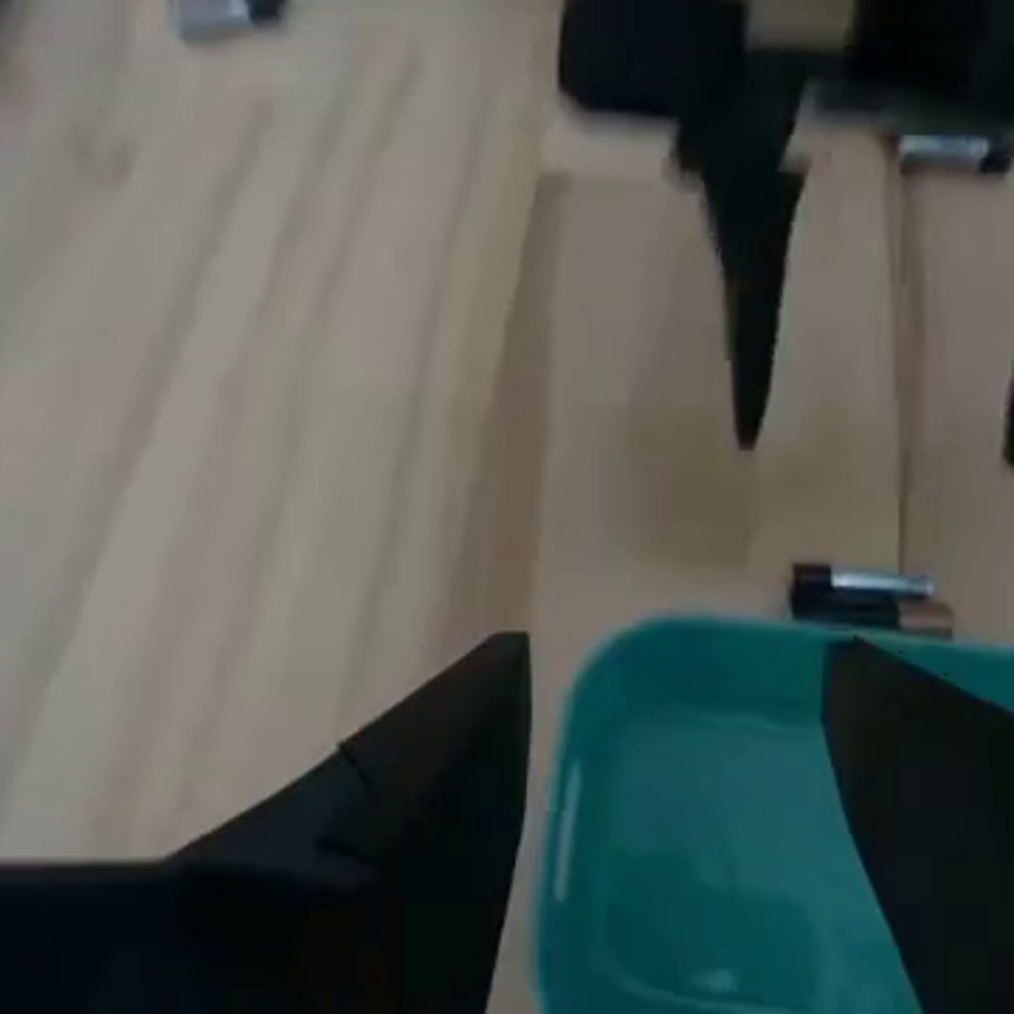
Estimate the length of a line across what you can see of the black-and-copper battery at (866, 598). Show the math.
Real span ≈ 4.9 cm
Endpoints: (790, 589), (949, 609)
Apparent span = √((949 − 790)² + (609 − 589)²) = 160 px
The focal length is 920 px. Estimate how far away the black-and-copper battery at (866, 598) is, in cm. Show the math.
Distance = focal length × real span / apparent span = 920 × 4.9 / 160 = 28.2 cm
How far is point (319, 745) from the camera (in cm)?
26.8
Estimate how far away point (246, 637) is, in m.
0.281
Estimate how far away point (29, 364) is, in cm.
32.0
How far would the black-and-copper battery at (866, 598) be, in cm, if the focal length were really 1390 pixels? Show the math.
Distance = focal length × real span / apparent span = 1390 × 4.9 / 160 = 42.6 cm
